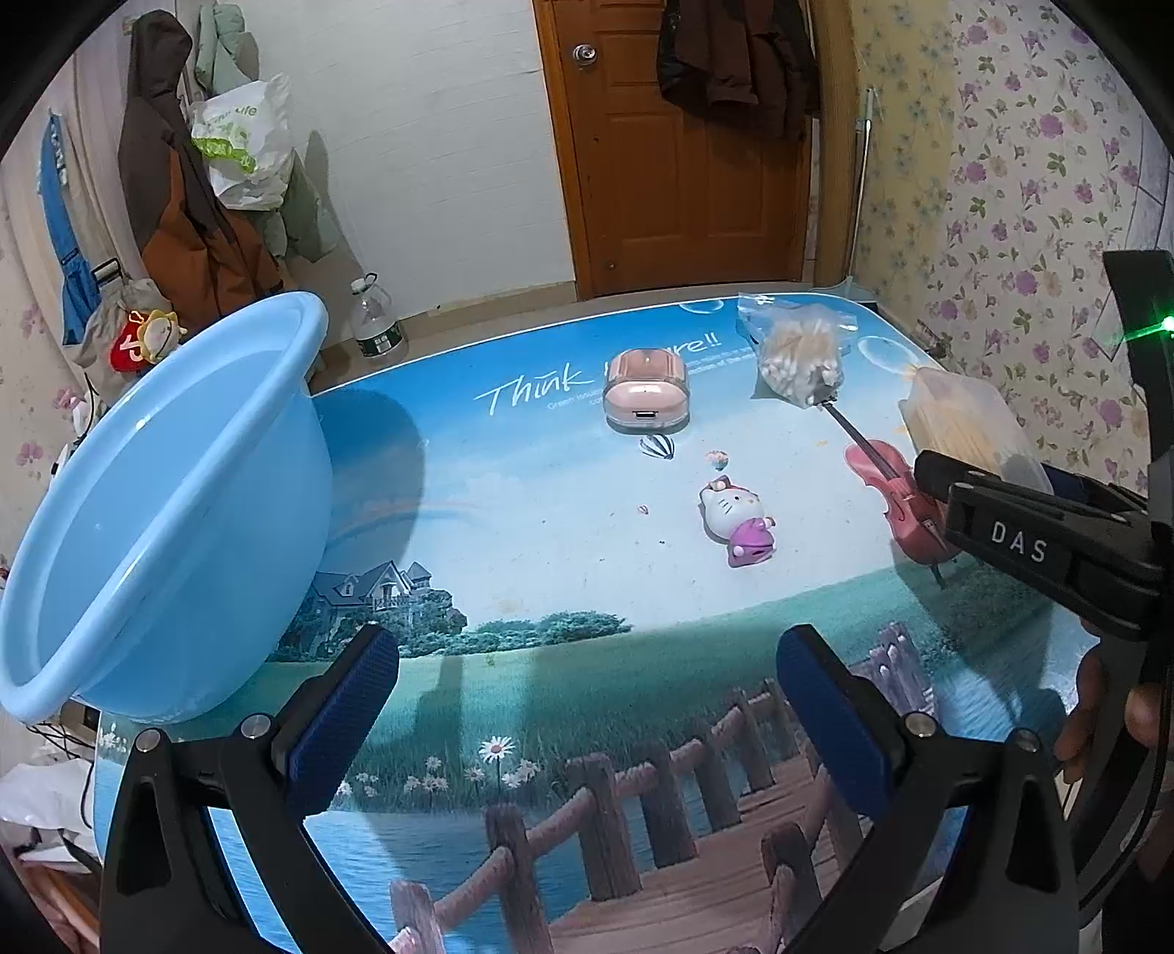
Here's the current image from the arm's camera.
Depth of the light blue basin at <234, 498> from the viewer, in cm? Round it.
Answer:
Maybe 10cm.
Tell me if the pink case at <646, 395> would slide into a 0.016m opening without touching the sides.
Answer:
no
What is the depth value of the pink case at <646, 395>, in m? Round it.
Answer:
Its depth is about 0.20m.
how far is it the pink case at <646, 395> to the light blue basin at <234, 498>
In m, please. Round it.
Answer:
~0.17m
